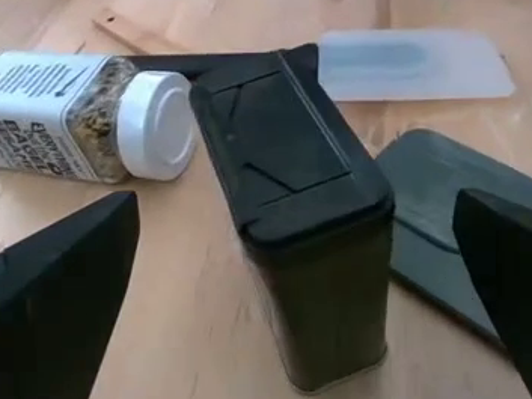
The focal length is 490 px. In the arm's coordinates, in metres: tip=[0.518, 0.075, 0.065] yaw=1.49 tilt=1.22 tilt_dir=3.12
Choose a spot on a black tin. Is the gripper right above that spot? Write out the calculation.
Black tin: pixel (293, 220)
Spot straight below the gripper: (301, 221)
Error right in the picture ≈ 0.000 m
Error up in the picture ≈ -0.009 m
Picture right, in the arm's axes = (cos(yaw), sin(yaw)) = (cos(1.49), sin(1.49)) = (0.081, 0.997)
Picture up, in the arm's axes = (-sin(yaw), cos(yaw)) = (-0.997, 0.081)
Move = error right × picture right + error up × picture up = 0.000 × (0.081, 0.997) + (-0.009) × (-0.997, 0.081) = (0.009, -0.001) m
Goal = tip + move = (0.518, 0.075) + (0.009, -0.001) = (0.527, 0.074) m
Length of the move = √(0.009² + (-0.001)²) = 0.009 m
Lined up (within 0.02 m)? 0.009 < 0.02, so yes
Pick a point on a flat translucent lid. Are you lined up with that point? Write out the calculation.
Flat translucent lid: pixel (413, 68)
Spot straight below the gripper: (301, 221)
Error right in the picture ≈ 0.056 m
Error up in the picture ≈ 0.122 m
Picture right, in the arm's axes = (cos(yaw), sin(yaw)) = (cos(1.49), sin(1.49)) = (0.081, 0.997)
Picture up, in the arm's axes = (-sin(yaw), cos(yaw)) = (-0.997, 0.081)
Move = error right × picture right + error up × picture up = 0.056 × (0.081, 0.997) + 0.122 × (-0.997, 0.081) = (-0.117, 0.066) m
Goal = tip + move = (0.518, 0.075) + (-0.117, 0.066) = (0.401, 0.141) m
Length of the move = √((-0.117)² + 0.066²) = 0.134 m
Lined up (within 0.02 m)? 0.134 ≥ 0.02, so no
